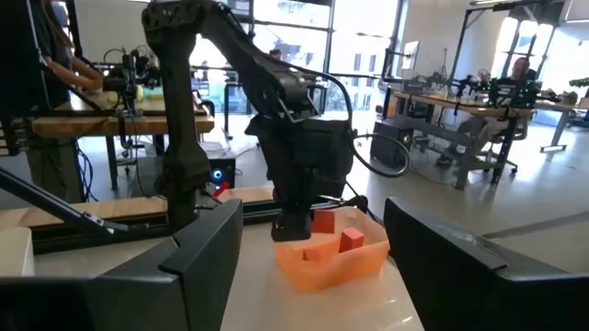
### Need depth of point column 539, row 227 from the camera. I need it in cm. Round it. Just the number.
241

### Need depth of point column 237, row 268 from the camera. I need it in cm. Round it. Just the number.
50

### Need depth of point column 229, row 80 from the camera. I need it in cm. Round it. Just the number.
388

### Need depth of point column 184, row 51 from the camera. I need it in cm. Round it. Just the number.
49

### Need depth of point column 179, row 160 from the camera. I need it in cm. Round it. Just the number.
52

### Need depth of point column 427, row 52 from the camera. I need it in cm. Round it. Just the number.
428

